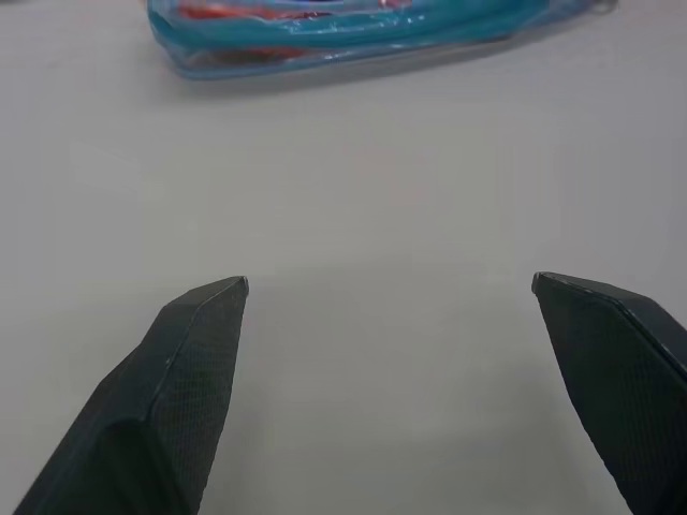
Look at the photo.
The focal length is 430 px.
Between the surface at <643, 333> and the surface at <575, 304>, the distance is 1.9 centimetres.
A straight line from the surface at <180, 300> to the surface at <607, 378> would be 7.7 centimetres long.
The surface at <643, 333> appears at a camera distance of 6.5 centimetres.
The image puts the surface at <607, 378> at a depth of 7.3 centimetres.
From the viewpoint of this photo, the surface at <159, 376> is 6.1 centimetres away.
Judging by eye, the surface at <575, 304> is 8.4 centimetres from the camera.
The image puts the surface at <180, 300> at a depth of 7.7 centimetres.
